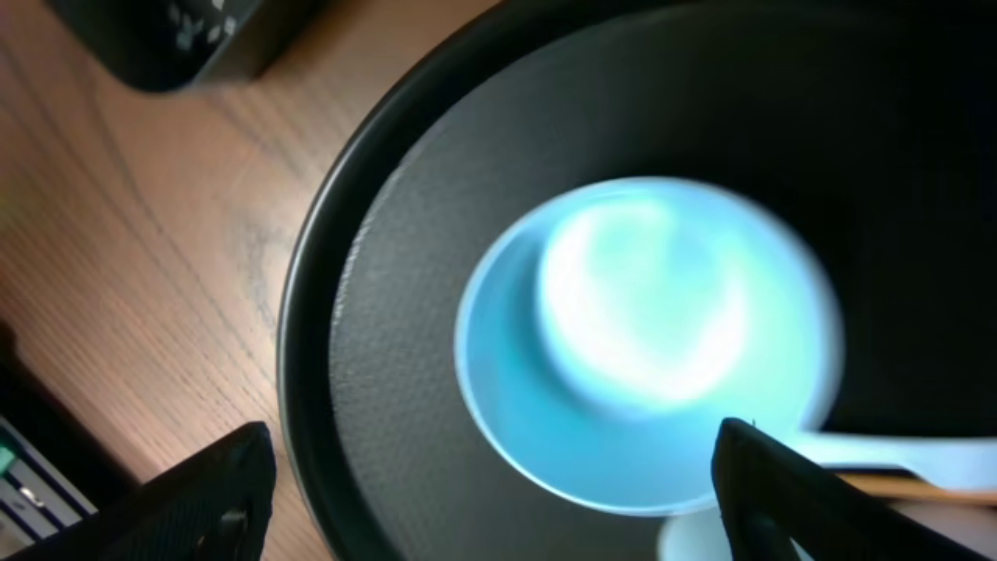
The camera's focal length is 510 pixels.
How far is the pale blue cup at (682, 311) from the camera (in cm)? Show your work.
Physical size ≈ 14.4 cm
Opposite edges: (499, 452), (788, 230)
Apparent size = sqrt((788 - 499)^2 + (452 - 230)^2) = 364 px
Distance = focal length * physical size / apparent size = 510 * 14.4 / 364 = 20.2 cm
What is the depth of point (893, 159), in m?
0.18
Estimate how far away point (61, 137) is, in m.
0.23
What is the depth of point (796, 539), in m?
0.07
